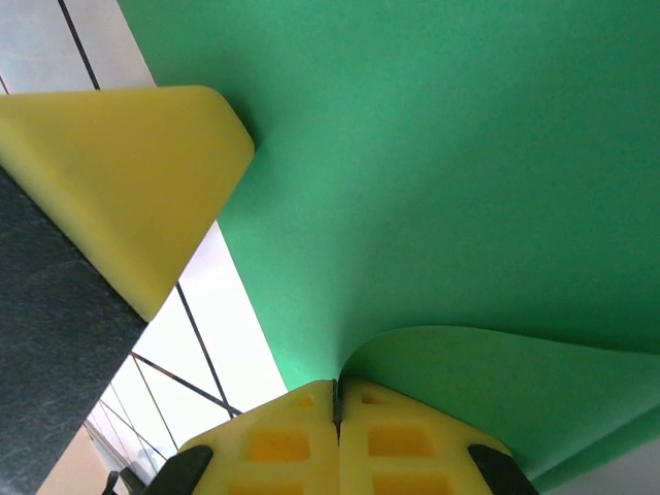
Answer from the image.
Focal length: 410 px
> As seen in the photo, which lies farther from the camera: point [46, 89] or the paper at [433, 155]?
Point [46, 89]
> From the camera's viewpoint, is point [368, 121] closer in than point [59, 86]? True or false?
True
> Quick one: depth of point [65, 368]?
2.3 inches
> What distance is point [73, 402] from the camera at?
2.3 inches
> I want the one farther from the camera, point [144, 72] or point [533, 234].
Point [144, 72]
